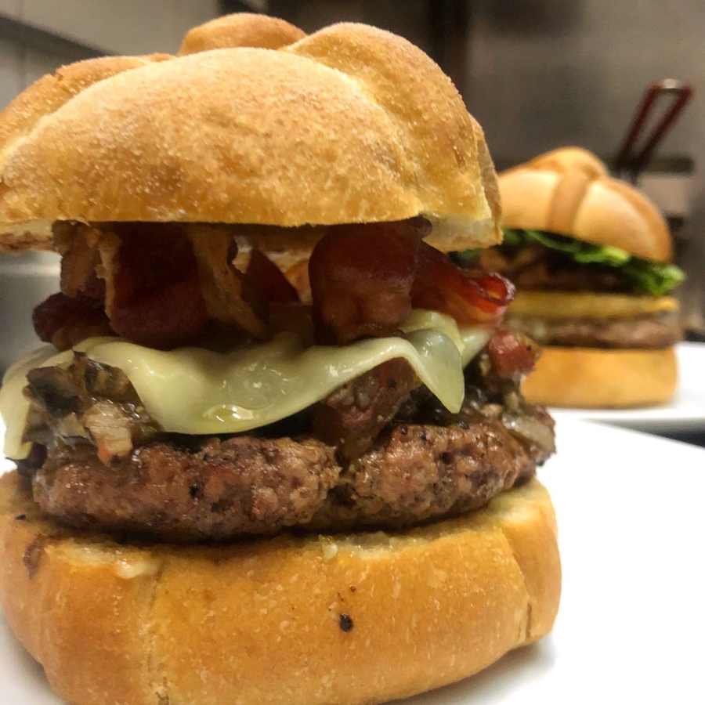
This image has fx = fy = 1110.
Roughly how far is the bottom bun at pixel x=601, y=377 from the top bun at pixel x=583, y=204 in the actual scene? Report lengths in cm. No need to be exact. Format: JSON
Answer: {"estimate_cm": 8}
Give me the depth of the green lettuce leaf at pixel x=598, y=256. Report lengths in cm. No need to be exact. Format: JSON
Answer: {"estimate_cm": 51}
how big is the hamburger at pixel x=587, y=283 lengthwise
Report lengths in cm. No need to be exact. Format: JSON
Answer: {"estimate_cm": 12}
